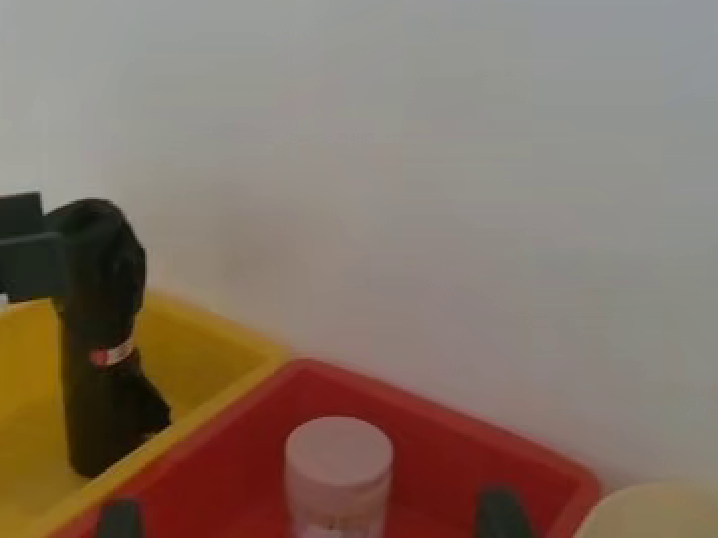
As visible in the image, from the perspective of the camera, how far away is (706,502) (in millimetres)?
363

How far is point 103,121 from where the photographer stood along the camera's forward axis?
0.50 metres

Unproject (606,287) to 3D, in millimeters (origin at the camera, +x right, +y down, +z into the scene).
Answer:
(111, 9, 372)

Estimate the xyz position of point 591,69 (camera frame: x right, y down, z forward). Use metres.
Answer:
(0.093, -0.080, 0.339)

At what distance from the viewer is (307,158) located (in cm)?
42.9

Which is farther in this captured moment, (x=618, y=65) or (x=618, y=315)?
(x=618, y=315)

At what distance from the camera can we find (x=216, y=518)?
1.328 feet

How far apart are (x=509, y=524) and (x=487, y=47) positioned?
248 mm

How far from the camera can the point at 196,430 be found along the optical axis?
0.39m

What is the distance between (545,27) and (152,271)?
0.30m

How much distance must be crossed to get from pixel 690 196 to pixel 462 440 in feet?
0.52

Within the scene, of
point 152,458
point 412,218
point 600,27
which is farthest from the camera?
point 412,218

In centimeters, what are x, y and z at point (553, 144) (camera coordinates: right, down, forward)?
(8.3, -5.3, 35.9)

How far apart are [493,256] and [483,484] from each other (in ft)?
0.38

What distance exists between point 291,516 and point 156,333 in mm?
181

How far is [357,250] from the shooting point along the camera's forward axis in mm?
435

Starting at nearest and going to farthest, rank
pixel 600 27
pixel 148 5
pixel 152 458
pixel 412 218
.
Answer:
pixel 600 27
pixel 152 458
pixel 412 218
pixel 148 5

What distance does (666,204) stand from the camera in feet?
1.13

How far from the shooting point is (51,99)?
0.51m

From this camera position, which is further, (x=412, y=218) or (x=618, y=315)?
(x=412, y=218)

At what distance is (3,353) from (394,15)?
30.4 centimetres

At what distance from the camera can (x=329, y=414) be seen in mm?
444

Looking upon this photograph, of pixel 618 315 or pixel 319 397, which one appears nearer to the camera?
pixel 618 315
